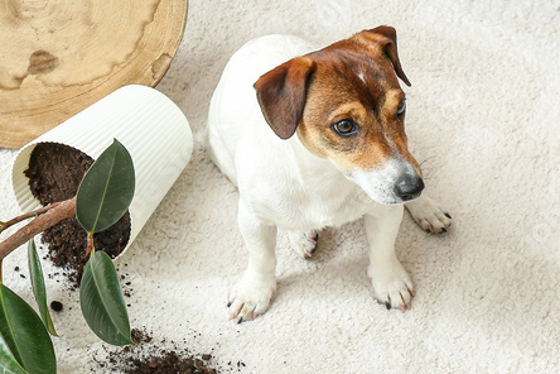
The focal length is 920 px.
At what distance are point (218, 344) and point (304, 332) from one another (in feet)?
0.43

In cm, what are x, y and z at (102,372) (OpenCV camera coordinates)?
(-26, 27, 136)

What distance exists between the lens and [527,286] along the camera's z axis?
1477mm

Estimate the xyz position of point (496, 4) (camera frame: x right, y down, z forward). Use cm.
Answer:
(42, -35, 180)

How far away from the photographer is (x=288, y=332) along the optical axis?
1.41 meters

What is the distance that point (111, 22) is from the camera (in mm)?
1505

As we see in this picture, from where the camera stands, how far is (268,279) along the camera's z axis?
1411 millimetres

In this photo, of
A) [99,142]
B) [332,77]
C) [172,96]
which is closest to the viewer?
[332,77]

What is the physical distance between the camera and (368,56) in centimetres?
112

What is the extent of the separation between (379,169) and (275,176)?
17cm

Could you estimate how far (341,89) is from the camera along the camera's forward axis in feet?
3.57

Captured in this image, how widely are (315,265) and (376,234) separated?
0.17 m

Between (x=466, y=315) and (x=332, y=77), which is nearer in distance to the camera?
(x=332, y=77)

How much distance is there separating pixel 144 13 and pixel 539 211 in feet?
2.41

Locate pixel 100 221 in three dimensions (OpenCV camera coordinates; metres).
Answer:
(-0.23, 0.04, 1.18)

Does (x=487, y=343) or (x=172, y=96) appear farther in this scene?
(x=172, y=96)

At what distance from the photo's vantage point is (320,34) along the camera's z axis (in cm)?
175

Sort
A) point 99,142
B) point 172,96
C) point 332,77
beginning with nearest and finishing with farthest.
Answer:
point 332,77 → point 99,142 → point 172,96

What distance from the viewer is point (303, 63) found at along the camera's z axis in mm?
1089

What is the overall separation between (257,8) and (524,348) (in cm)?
81

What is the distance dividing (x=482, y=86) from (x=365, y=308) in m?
0.51

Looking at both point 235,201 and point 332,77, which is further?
point 235,201

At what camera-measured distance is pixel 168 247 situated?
4.92 feet
